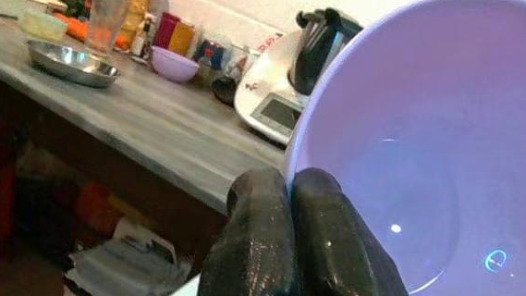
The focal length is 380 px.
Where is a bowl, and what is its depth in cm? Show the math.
Pixel: (175, 67)
Opposite edges: (151, 57), (193, 75)
Apparent span = sqrt((193 - 151)^2 + (75 - 57)^2) = 46 px
True span: about 11.7 cm
Depth = focal length * true span / apparent span = 380 * 11.7 / 46 = 96.7 cm
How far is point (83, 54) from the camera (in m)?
0.703
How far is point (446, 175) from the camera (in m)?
0.145
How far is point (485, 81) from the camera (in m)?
0.129
